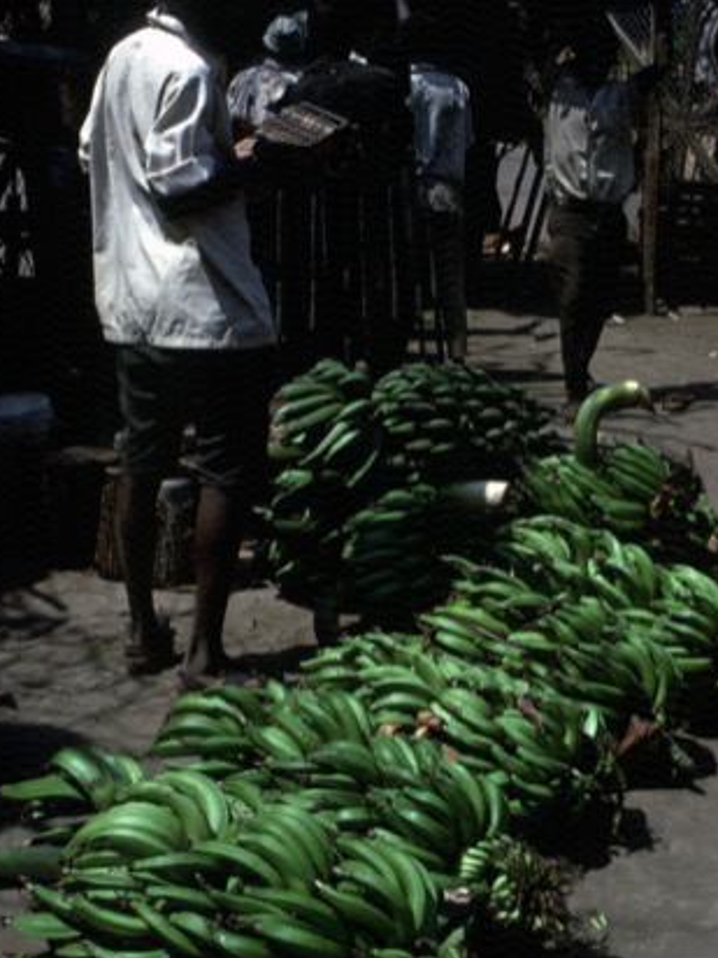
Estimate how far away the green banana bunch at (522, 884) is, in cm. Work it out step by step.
Edges: (458, 889), (573, 889)
True size ≈ 27.2 cm
Size in pixels = 573 - 458 = 115 px
Focal length ≈ 1470 px
Distance from the camera = focal length * true size / size in pixels = 1470 * 27.2 / 115 = 347.7 cm
